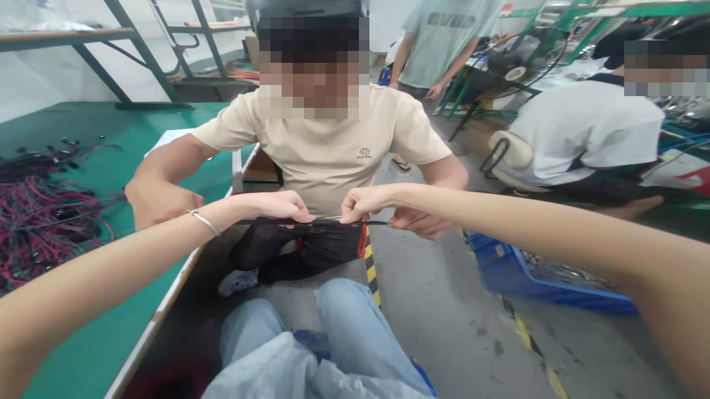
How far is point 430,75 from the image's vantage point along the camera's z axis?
4.736 feet

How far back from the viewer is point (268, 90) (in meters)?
0.417

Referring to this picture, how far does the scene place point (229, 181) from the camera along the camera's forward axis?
2.025 ft

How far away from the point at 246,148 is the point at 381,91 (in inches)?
20.96

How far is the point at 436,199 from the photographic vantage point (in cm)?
25.7

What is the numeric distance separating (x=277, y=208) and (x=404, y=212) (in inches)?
7.62

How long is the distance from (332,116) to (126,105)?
131.5cm

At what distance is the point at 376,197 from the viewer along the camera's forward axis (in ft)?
0.970

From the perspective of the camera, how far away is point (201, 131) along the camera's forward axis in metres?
0.442

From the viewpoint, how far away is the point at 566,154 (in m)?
1.112

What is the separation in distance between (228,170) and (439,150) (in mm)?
679

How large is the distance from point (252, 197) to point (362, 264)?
119.1 cm

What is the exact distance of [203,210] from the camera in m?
0.203

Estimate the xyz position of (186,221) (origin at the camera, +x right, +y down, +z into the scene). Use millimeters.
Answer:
(-169, 30, 184)

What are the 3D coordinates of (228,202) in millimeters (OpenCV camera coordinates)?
(-146, 5, 218)

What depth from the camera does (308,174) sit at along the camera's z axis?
22.62 inches

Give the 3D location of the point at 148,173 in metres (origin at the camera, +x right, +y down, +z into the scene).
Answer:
(-0.333, -0.056, 0.280)
